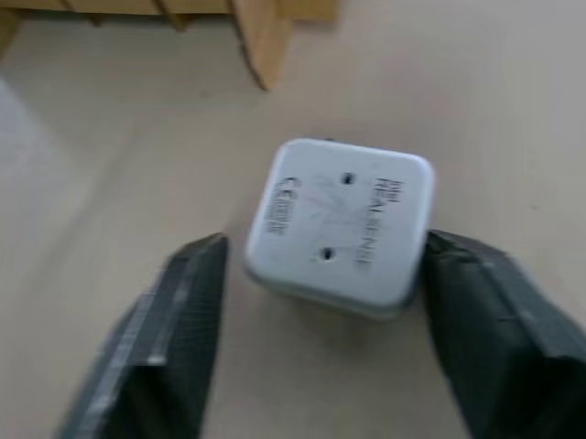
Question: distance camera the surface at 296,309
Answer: 10.3 cm.

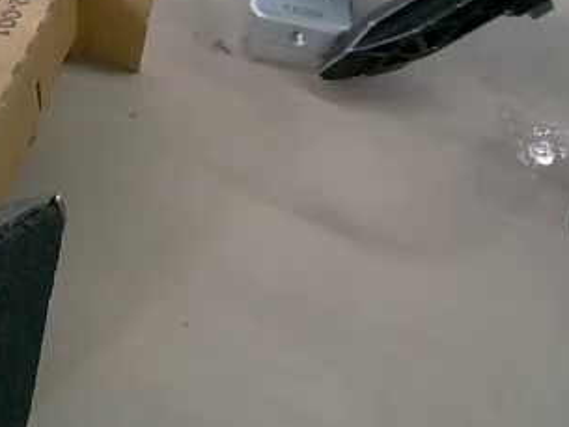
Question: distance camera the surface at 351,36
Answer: 26.7 cm.

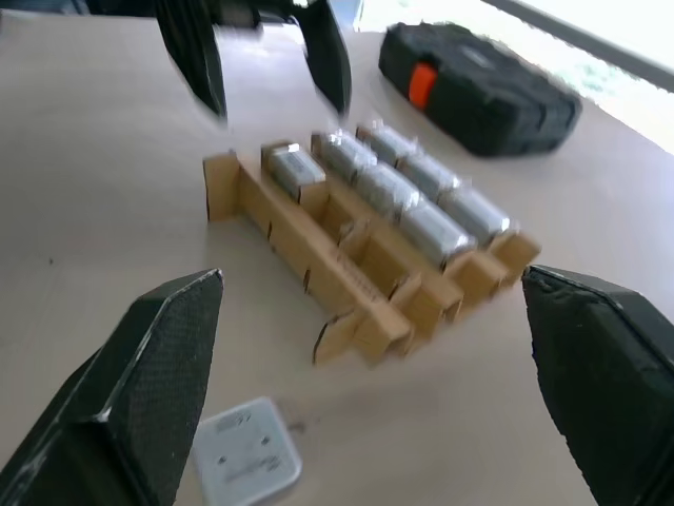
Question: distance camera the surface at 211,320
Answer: 9.4 cm.

